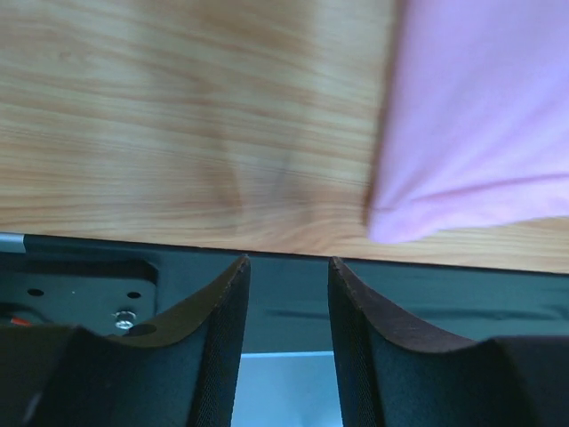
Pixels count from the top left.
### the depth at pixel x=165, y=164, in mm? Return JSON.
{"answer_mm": 124}

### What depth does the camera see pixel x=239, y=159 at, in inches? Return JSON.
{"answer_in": 5.0}

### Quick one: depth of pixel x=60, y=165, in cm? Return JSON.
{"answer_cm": 11.8}

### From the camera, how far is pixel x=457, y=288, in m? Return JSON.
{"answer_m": 0.236}

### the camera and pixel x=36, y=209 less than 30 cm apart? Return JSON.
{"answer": true}

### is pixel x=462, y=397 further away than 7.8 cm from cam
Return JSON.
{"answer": false}

